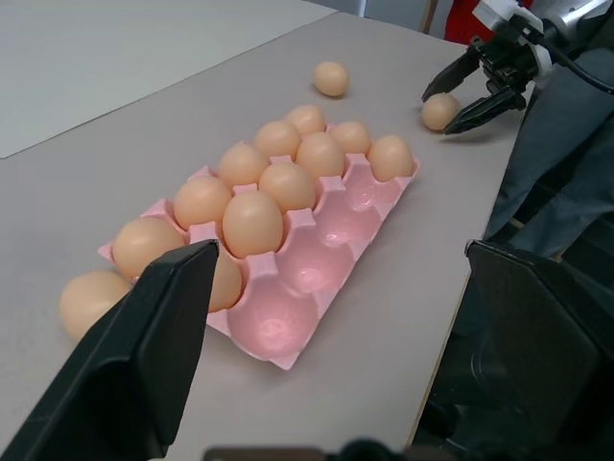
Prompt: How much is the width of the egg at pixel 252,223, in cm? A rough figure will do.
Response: Width-wise, the egg at pixel 252,223 comes in at 4 cm.

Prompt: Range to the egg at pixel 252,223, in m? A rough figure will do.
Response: The depth of the egg at pixel 252,223 is 0.23 m.

